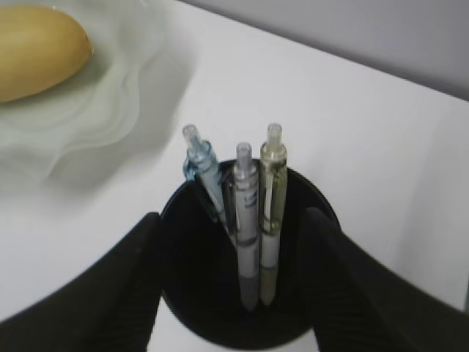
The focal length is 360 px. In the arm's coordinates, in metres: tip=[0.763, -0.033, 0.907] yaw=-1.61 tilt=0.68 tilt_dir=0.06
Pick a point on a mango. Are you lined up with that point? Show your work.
Mango: pixel (37, 51)
Spot straight below the gripper: (239, 242)
Gap right in the image ≈ -0.139 m
Gap up in the image ≈ 0.131 m
Image right, in the arm's axes = (cos(yaw), sin(yaw)) = (cos(-1.61), sin(-1.61)) = (-0.039, -0.999)
Image up, in the arm's axes = (-sin(yaw), cos(yaw)) = (0.999, -0.039)
Move = gap right × image right + gap up × image up = -0.139 × (-0.039, -0.999) + 0.131 × (0.999, -0.039) = (0.136, 0.134) m
New position = tip + move = (0.763, -0.033) + (0.136, 0.134) = (0.899, 0.101) m
Length of the move = √(0.136² + 0.134²) = 0.191 m
Lined up (within 0.02 m)? 0.191 ≥ 0.02, so no
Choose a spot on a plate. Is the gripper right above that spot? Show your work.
Plate: pixel (110, 110)
Spot straight below the gripper: (239, 242)
Gap right in the image ≈ -0.101 m
Gap up in the image ≈ 0.102 m
Image right, in the arm's axes = (cos(yaw), sin(yaw)) = (cos(-1.61), sin(-1.61)) = (-0.039, -0.999)
Image up, in the arm's axes = (-sin(yaw), cos(yaw)) = (0.999, -0.039)
Move = gap right × image right + gap up × image up = -0.101 × (-0.039, -0.999) + 0.102 × (0.999, -0.039) = (0.106, 0.097) m
New position = tip + move = (0.763, -0.033) + (0.106, 0.097) = (0.869, 0.064) m
Length of the move = √(0.106² + 0.097²) = 0.144 m
Lined up (within 0.02 m)? 0.144 ≥ 0.02, so no
